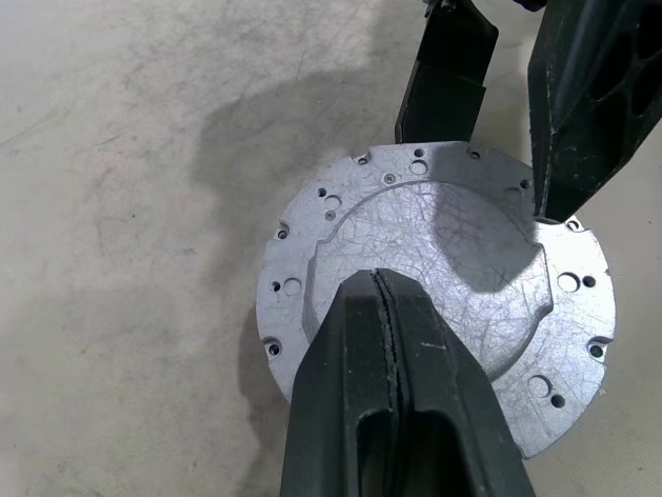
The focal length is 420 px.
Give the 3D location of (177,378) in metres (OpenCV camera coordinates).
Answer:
(-0.050, 0.042, 0.132)

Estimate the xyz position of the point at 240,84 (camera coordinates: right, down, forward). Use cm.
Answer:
(-3.9, -7.0, 17.5)

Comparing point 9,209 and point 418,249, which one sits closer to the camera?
point 418,249

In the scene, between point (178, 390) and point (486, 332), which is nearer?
point (486, 332)

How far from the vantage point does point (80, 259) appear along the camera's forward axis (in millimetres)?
152

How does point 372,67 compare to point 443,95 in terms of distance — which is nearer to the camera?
point 443,95

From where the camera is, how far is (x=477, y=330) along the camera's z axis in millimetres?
97

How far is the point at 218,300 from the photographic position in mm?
140

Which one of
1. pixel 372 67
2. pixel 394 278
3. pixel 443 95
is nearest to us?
pixel 394 278

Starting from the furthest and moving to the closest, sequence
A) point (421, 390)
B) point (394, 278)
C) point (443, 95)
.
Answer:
point (443, 95) → point (394, 278) → point (421, 390)

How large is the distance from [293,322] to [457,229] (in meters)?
0.049

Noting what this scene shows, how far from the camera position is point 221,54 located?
0.597 ft

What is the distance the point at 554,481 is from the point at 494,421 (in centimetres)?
7.9

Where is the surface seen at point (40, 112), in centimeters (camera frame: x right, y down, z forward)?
(-13.1, -6.2, 18.2)

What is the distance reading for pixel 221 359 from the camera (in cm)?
13.3

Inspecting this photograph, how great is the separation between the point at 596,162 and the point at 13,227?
197 mm

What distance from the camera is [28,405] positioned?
0.134 m

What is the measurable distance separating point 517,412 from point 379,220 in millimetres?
56

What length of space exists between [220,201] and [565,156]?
116 millimetres

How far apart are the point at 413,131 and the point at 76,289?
0.131 meters

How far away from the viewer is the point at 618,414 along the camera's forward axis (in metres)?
0.118

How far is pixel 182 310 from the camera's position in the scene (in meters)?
0.140

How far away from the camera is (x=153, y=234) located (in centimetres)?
15.2
